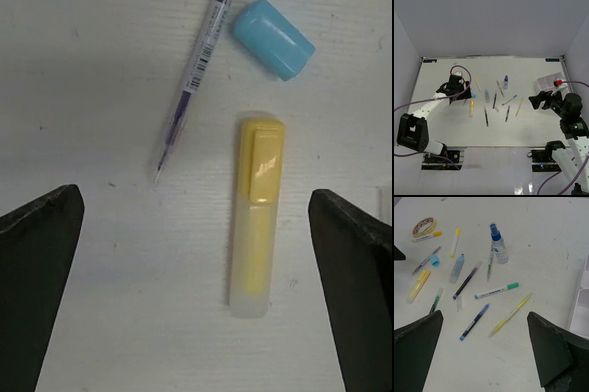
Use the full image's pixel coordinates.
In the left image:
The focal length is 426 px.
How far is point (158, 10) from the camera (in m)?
0.219
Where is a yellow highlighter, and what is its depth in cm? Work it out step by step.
Location: (255, 210)
Opposite edges: (233, 216), (275, 218)
Size in pixels = √((275 − 233)² + (218 − 216)²) = 42 px
Actual size ≈ 2.4 cm
Distance from the camera = focal length × actual size ÷ size in pixels = 426 × 2.4 ÷ 42 = 24.3 cm
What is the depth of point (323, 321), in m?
0.270
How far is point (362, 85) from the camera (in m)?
0.242
